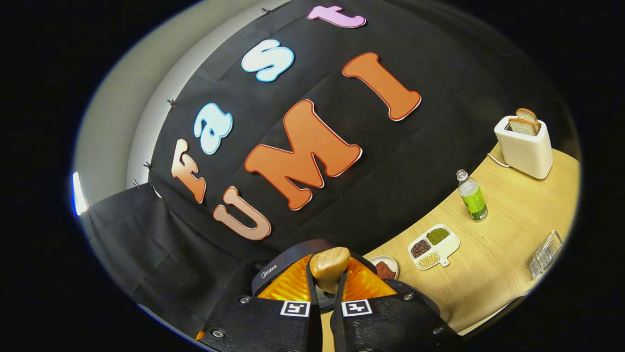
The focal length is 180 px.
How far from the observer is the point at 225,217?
813mm

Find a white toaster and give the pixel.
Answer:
(524, 148)

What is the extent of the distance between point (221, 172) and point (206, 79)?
0.536 m

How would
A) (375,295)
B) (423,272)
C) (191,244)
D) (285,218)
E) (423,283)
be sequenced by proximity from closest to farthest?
(375,295), (423,283), (423,272), (285,218), (191,244)

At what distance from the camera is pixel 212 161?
2.328 feet

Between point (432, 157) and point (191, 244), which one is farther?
point (191, 244)

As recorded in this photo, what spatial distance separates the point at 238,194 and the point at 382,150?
0.645m

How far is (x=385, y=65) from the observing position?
0.446 metres

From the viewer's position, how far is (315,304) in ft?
0.219

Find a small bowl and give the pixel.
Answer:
(384, 266)

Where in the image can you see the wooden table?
(503,260)

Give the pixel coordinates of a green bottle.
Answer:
[471, 197]

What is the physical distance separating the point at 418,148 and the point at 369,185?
24.1 cm

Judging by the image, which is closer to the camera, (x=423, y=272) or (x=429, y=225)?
(x=423, y=272)

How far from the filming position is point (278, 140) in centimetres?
61.3

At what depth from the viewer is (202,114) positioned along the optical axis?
64.2cm

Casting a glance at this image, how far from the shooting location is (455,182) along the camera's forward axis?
1.680 feet

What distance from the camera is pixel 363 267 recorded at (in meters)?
0.107

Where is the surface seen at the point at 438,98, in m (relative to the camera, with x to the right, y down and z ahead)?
(0.453, -0.328, 0.435)

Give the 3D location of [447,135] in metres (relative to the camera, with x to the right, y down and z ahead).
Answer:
(0.497, -0.177, 0.470)

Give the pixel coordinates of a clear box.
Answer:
(545, 253)

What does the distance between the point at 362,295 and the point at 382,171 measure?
559 mm
